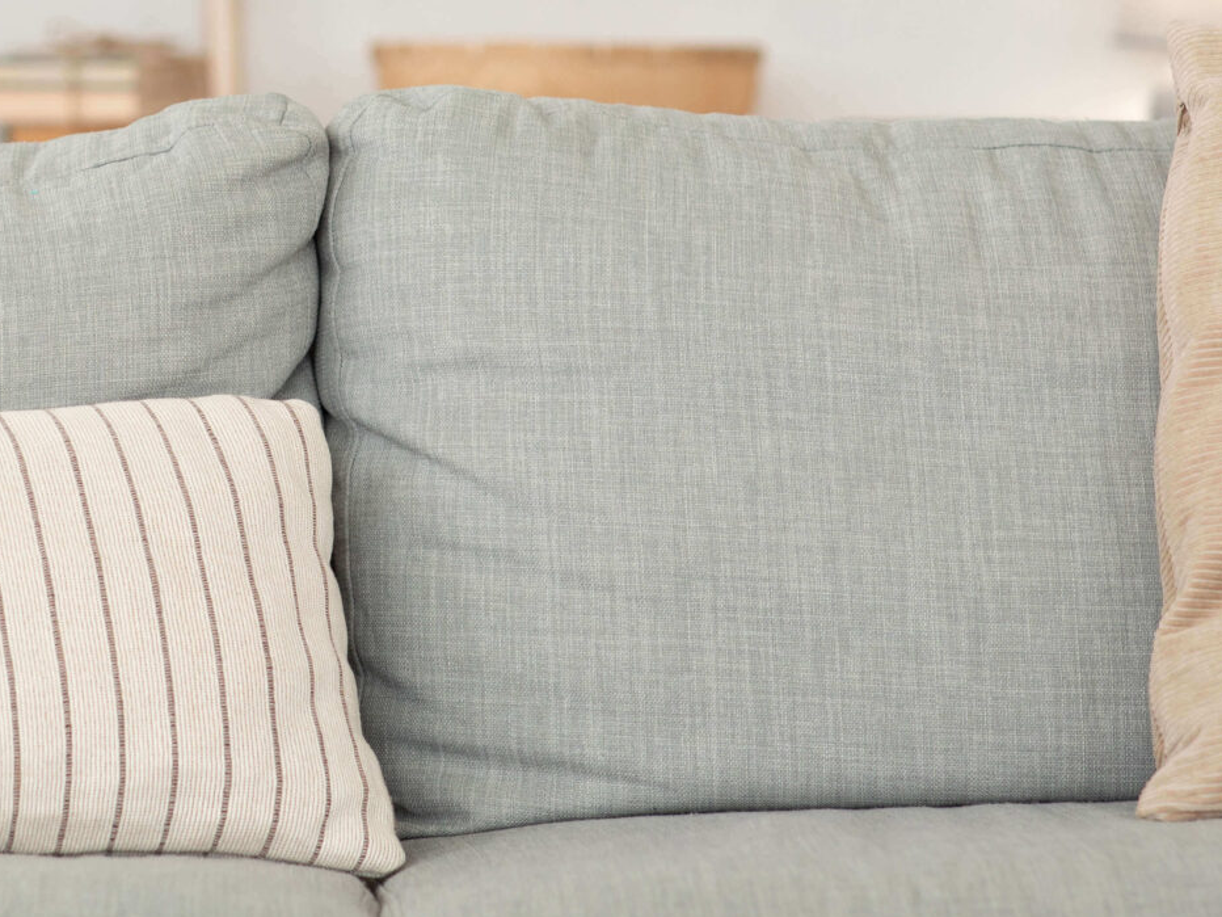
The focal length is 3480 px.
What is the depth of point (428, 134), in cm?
200.9
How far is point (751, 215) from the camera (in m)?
2.002
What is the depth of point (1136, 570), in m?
1.961
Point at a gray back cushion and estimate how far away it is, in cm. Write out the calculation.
Position in the image: (741, 453)
Endpoints: (327, 408), (1149, 499)
Size in pixels = sqrt((1149 - 327)^2 + (499 - 408)^2) = 827 px
Real size ≈ 46.6 cm
Depth = focal length * real size / size in pixels = 3480 * 46.6 / 827 = 196.1 cm
